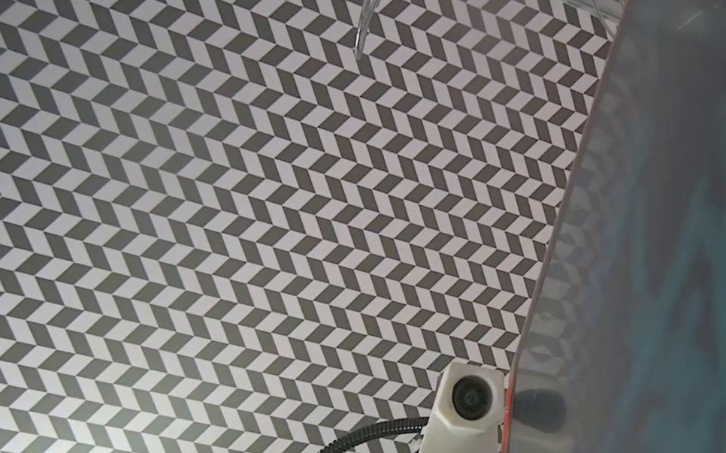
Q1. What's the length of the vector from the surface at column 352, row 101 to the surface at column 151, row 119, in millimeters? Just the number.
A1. 227

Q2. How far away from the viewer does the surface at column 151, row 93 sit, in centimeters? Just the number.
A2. 69.1

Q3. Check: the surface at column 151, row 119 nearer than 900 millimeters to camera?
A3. Yes.

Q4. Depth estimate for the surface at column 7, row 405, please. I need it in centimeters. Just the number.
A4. 69.7

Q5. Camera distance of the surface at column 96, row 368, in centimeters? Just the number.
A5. 69.3

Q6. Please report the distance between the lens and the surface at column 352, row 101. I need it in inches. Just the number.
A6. 26.6

